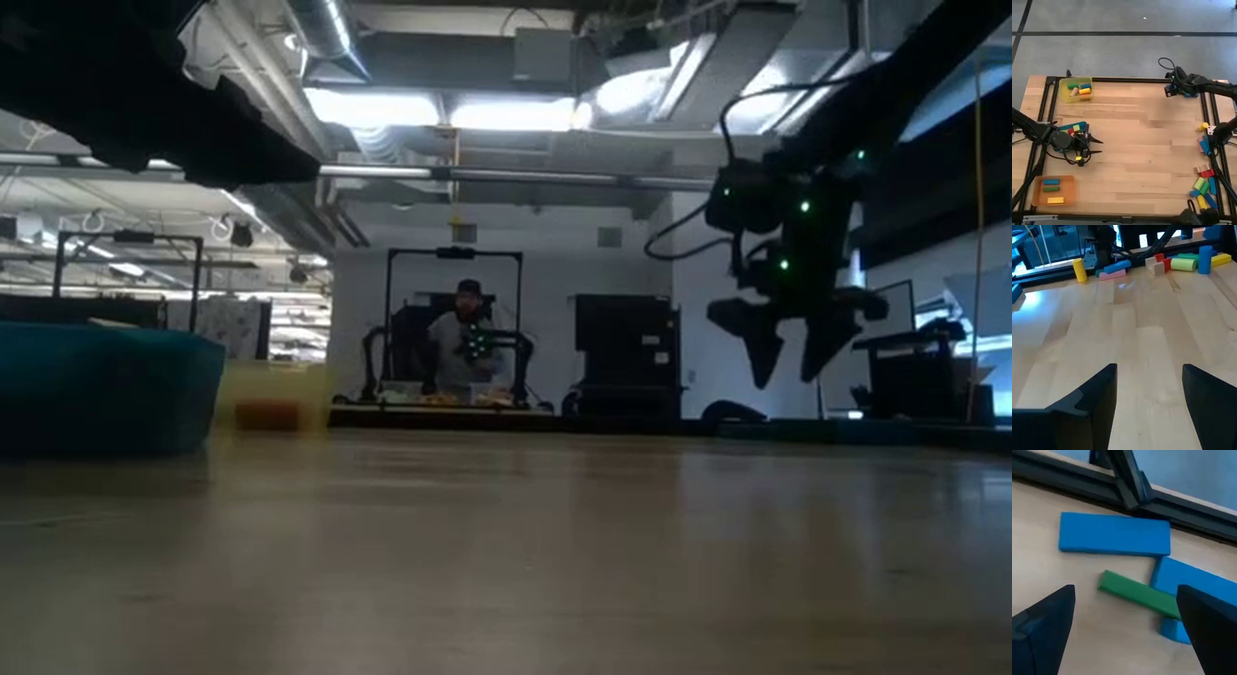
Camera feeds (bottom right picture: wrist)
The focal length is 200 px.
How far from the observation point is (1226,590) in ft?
0.623

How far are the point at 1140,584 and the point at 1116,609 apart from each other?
0.100ft

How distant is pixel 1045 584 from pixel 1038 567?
0.016m

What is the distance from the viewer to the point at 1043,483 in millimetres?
172

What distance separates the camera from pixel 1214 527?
0.196 m

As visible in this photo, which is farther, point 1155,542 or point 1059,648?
point 1155,542

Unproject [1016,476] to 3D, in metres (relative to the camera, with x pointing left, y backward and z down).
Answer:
(0.095, -0.168, -0.076)

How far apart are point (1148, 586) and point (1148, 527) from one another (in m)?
0.052

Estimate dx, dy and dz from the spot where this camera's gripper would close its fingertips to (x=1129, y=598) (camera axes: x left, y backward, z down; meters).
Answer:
(-0.003, -0.061, 0.012)

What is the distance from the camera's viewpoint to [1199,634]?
91 millimetres

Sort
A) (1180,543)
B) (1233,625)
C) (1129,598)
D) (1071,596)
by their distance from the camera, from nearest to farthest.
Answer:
(1233,625) < (1071,596) < (1129,598) < (1180,543)

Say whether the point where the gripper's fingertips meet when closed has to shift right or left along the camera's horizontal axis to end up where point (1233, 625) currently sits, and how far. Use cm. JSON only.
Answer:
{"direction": "right", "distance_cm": 3.5}

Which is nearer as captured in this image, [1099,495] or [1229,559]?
[1099,495]

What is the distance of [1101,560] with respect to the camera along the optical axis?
18.0 centimetres

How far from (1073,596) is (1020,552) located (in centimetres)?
9.6

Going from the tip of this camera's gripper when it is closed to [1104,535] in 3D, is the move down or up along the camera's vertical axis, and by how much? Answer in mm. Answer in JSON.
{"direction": "up", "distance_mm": 41}

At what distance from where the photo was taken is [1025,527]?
0.558ft

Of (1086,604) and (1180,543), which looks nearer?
(1086,604)

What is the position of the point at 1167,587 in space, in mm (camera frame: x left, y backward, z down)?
(-37, -177, 21)

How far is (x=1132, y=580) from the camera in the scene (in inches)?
6.78

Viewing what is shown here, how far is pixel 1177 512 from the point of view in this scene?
7.40 inches

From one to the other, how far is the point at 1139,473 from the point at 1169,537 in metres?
0.060

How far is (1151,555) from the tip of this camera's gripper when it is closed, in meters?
0.080

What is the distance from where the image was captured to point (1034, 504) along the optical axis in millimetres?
174

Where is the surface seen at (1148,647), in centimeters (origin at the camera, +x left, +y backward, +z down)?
(-2.0, -17.7, 7.4)

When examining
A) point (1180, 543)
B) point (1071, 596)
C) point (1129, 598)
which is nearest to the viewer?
point (1071, 596)
